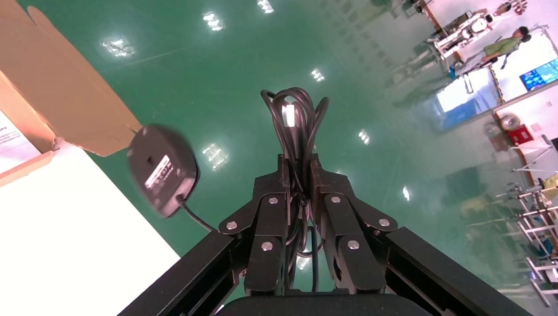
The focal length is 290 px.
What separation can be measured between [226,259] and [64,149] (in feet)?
1.512

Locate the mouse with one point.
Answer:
[161,170]

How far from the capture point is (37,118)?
38.0cm

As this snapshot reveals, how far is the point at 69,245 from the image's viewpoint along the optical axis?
0.390m

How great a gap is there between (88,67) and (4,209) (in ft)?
1.006

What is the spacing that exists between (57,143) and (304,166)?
1.348 ft

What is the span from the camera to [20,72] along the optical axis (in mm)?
400

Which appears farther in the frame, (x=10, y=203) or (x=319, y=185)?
(x=10, y=203)

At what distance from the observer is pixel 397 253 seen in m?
0.091

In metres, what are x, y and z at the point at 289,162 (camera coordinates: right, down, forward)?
(0.004, 0.001, 0.149)

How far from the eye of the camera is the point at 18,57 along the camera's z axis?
0.412m

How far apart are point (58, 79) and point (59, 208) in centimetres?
21.5

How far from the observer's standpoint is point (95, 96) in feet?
1.695

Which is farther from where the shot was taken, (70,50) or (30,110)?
(70,50)

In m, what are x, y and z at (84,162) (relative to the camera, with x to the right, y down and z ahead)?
(-0.304, 0.003, 0.441)

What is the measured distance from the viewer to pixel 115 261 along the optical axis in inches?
16.50

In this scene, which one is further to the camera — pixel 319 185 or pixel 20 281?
pixel 20 281

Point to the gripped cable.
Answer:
(293, 112)

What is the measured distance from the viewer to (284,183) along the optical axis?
0.426 ft
